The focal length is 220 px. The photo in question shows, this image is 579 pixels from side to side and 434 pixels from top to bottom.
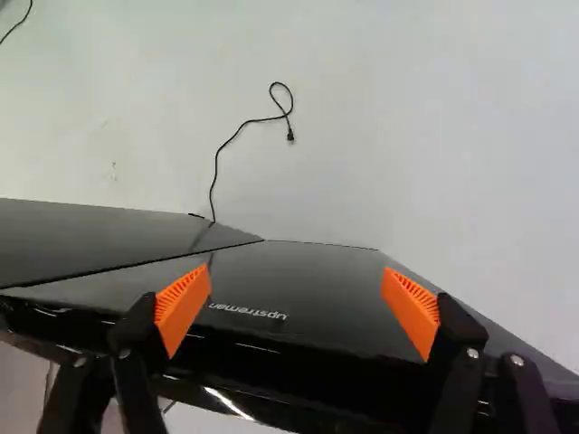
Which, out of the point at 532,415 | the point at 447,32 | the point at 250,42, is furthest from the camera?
the point at 250,42

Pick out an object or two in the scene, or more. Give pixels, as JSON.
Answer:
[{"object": "thin black cable", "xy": [217, 167]}]

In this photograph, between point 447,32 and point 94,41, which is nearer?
point 447,32

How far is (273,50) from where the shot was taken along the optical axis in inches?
38.52

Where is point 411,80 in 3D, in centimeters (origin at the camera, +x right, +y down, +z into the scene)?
(45.7, -60.0, 87.0)

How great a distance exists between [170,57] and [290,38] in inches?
24.78

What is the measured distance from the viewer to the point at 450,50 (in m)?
0.842

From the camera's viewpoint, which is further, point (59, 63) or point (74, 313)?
point (59, 63)

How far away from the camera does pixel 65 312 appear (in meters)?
0.193

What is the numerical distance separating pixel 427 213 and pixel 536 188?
1.307 ft

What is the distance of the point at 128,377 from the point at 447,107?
114.0cm

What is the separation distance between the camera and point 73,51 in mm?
1209

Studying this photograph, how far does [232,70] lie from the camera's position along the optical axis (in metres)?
1.016

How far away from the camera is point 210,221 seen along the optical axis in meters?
0.964

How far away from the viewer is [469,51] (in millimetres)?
829

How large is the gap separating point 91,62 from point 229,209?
1.223 metres

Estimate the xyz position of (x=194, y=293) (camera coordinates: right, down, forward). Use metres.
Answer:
(-0.073, 0.047, 0.153)

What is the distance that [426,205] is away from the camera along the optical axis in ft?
2.818
